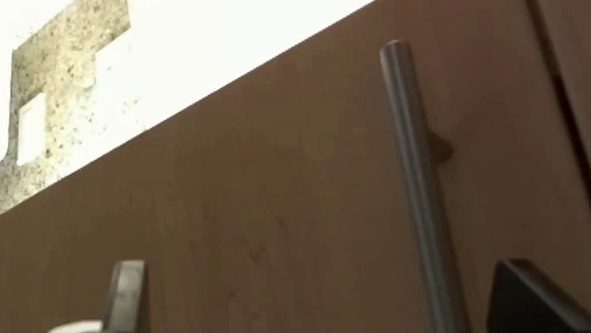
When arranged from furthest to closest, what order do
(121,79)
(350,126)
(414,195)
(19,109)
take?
1. (19,109)
2. (121,79)
3. (350,126)
4. (414,195)

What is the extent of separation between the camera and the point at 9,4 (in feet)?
3.599

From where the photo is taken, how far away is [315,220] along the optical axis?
289mm

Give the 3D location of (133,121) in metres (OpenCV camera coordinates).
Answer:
(-0.232, -0.065, 0.897)

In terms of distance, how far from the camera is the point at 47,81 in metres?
1.107

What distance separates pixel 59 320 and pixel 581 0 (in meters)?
0.328

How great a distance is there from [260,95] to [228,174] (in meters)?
0.044

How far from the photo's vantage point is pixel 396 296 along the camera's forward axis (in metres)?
0.253

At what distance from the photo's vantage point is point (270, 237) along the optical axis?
302 millimetres

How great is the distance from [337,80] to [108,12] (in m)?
0.812

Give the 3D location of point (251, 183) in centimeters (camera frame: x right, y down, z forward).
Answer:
(-2.2, 0.9, 32.0)

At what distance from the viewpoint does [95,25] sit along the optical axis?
1.039 metres

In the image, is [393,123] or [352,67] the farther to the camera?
[352,67]

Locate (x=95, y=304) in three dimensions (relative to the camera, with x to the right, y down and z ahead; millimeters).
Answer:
(-122, 84, 370)

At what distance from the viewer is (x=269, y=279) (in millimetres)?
295

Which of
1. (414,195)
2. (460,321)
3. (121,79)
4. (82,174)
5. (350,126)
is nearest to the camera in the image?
(460,321)

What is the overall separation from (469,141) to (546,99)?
0.030 meters

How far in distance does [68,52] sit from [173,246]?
0.846 metres

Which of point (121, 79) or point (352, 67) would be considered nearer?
point (352, 67)

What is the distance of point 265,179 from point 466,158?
9.8cm

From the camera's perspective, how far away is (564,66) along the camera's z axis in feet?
0.818

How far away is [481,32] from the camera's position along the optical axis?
0.893 ft

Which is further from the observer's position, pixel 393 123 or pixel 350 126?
pixel 350 126
